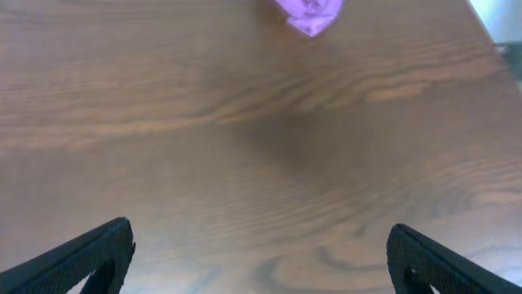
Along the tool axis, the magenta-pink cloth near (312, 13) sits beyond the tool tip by 0.38m.
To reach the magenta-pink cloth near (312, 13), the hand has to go right.
